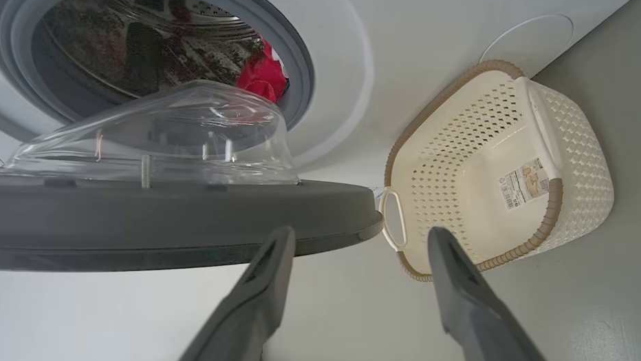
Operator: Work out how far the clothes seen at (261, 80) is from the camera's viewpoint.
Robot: Approximately 56.5 centimetres
